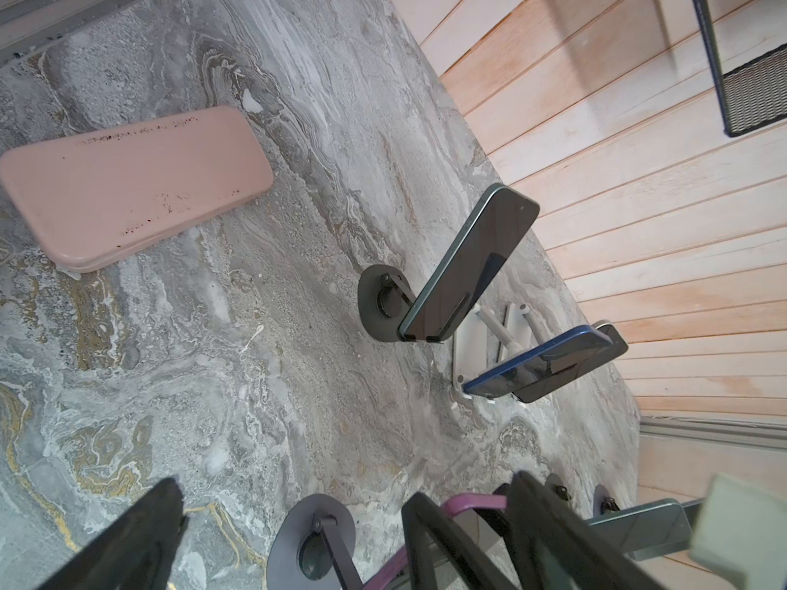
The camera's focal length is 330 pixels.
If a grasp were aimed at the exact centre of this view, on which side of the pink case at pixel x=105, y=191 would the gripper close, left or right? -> Right
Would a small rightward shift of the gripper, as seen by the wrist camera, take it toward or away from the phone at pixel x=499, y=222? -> Toward
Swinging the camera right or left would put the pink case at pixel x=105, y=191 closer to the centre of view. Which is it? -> Left
